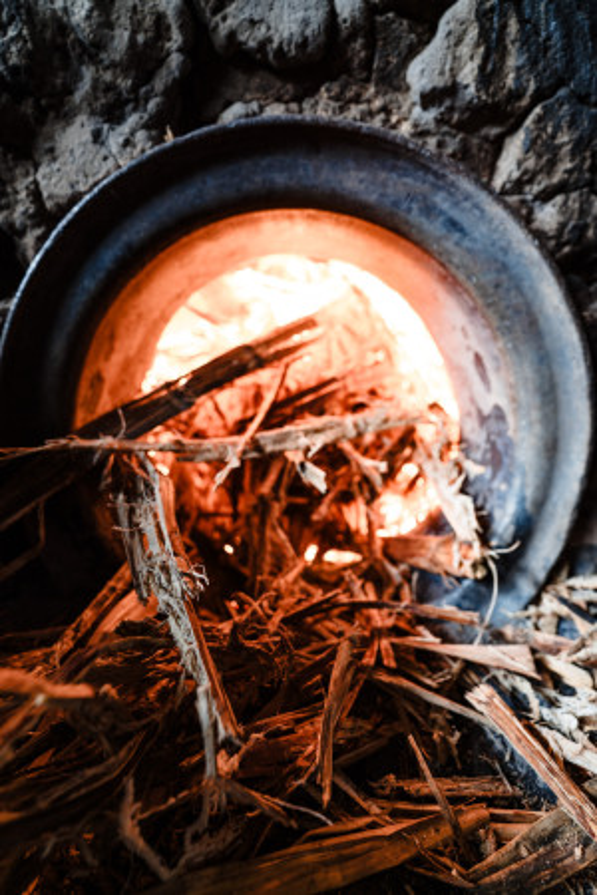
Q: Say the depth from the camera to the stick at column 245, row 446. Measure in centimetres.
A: 43.2cm
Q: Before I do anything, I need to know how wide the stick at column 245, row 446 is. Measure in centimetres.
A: 1.8cm
